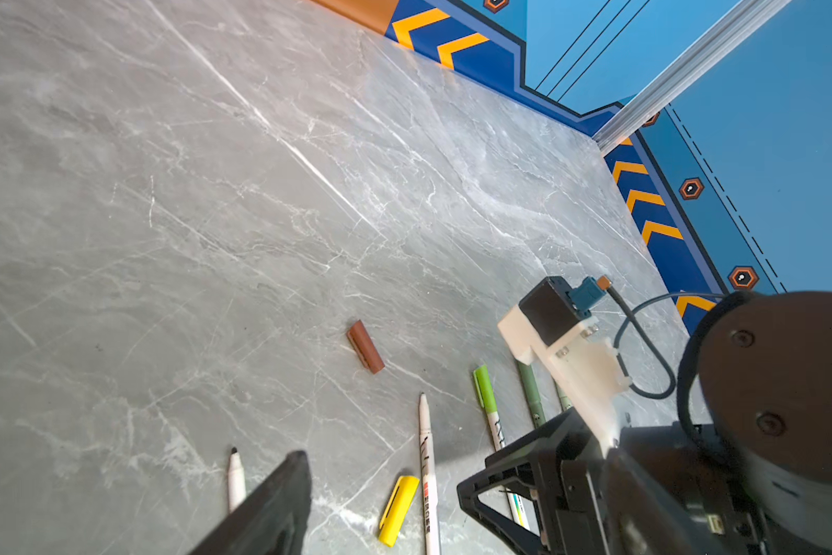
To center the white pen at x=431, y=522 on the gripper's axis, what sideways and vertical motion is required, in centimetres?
Left 1.8 cm; down 18.3 cm.
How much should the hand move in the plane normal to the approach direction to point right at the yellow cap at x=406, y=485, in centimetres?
Left 3.6 cm; down 15.9 cm.
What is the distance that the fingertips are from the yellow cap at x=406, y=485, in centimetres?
19.3 cm.
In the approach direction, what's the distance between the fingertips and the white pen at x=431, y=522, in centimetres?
9.2 cm.
